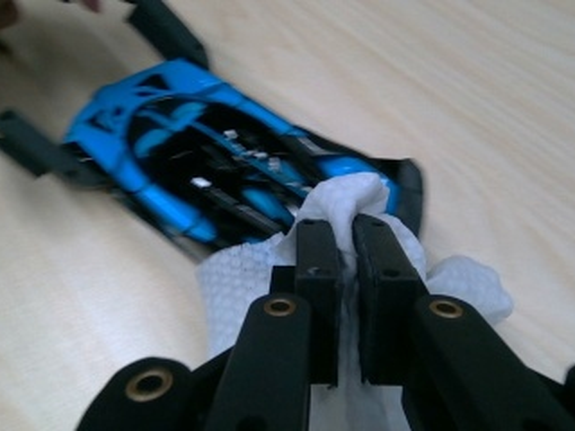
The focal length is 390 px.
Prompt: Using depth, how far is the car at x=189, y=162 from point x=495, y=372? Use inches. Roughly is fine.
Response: Around 5 inches.

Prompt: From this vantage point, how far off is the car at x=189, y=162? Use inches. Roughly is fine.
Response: Around 6 inches.

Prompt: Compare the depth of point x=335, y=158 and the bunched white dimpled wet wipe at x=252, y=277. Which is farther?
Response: Point x=335, y=158.

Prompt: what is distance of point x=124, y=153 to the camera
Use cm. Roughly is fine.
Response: Around 15 centimetres.

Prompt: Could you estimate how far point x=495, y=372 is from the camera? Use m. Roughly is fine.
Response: Around 0.05 metres.

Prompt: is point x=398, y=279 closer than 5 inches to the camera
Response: Yes.

